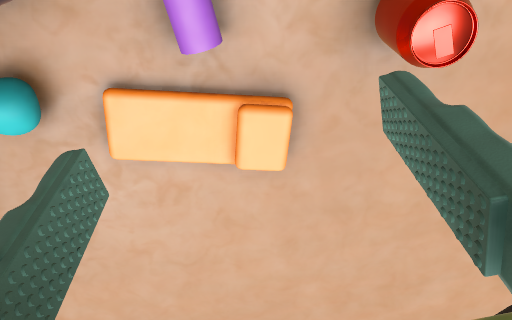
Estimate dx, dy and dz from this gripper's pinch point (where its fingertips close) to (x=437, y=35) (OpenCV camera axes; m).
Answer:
(0.146, -0.088, 0.164)

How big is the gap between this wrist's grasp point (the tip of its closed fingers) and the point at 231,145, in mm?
282

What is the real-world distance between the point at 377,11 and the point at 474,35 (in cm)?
8.8

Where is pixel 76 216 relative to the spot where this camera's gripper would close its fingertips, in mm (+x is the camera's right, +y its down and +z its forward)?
(-49, 25, -18)

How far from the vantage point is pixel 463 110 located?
0.10m

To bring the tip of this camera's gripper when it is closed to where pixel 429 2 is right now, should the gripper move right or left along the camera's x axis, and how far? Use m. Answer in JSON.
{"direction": "right", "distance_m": 0.136}

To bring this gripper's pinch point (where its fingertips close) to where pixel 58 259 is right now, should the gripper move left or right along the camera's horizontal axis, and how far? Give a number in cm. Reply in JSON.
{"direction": "left", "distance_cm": 4.9}

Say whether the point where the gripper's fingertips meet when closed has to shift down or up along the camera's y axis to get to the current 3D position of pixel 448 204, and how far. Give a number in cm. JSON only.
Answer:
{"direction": "down", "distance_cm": 1.8}

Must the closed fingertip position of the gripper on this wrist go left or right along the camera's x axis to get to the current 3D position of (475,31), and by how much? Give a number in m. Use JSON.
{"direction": "right", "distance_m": 0.175}

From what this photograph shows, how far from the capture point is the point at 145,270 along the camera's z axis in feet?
1.76

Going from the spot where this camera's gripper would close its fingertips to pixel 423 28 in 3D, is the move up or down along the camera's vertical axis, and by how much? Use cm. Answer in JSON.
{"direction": "up", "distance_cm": 9.2}

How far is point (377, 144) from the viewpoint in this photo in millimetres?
455

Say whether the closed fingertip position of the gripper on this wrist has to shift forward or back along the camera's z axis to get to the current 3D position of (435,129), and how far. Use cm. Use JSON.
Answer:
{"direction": "back", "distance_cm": 4.5}

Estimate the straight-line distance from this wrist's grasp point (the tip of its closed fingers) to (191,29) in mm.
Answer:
226

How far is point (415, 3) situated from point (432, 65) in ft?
0.16

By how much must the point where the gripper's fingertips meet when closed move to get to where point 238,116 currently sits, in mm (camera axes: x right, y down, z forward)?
(-10, -35, 253)

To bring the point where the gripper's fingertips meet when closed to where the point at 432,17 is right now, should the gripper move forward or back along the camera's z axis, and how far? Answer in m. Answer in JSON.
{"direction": "forward", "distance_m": 0.158}

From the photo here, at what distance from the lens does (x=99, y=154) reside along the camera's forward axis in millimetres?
444

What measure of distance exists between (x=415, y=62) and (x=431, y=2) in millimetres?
46

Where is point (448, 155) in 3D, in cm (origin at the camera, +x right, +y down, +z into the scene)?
(4.4, -0.1, 9.2)
